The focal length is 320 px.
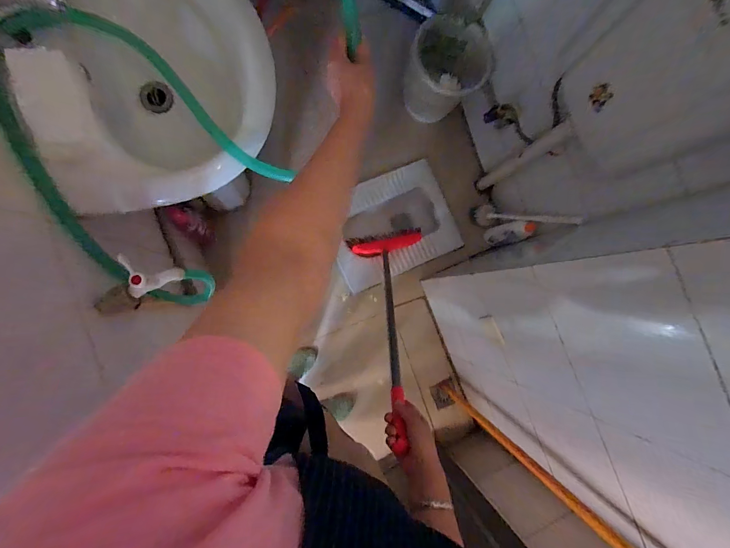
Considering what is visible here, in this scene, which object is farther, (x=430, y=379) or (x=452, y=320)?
(x=430, y=379)

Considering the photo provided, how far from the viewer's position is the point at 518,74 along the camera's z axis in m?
1.030

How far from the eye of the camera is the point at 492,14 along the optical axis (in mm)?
1069

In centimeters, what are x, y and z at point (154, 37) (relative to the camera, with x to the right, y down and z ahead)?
(-41.4, -46.5, 62.8)

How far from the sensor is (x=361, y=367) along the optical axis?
130.0cm

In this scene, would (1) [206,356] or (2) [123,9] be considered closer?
(1) [206,356]

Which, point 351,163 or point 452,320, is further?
point 351,163

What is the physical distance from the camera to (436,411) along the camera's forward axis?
1.313 meters

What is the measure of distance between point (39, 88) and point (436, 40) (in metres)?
1.171

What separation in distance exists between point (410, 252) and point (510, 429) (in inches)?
28.20

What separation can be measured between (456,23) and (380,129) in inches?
17.33

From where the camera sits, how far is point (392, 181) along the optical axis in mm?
1316

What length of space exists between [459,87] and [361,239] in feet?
2.346

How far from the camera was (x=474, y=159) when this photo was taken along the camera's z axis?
4.520ft

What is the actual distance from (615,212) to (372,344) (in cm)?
91.0

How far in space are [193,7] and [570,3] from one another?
877mm

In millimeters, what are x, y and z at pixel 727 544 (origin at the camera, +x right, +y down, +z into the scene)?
(554, 414, 487)

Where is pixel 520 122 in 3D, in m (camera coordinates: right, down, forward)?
(0.519, -0.507, 1.068)

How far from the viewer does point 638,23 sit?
2.112 feet

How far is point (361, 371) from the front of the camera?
4.257 feet

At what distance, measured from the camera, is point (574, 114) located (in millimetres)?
882

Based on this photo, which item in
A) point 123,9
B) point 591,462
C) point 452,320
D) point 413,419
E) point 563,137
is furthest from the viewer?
point 452,320

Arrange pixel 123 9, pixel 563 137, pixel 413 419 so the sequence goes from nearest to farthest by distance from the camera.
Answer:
1. pixel 413 419
2. pixel 123 9
3. pixel 563 137
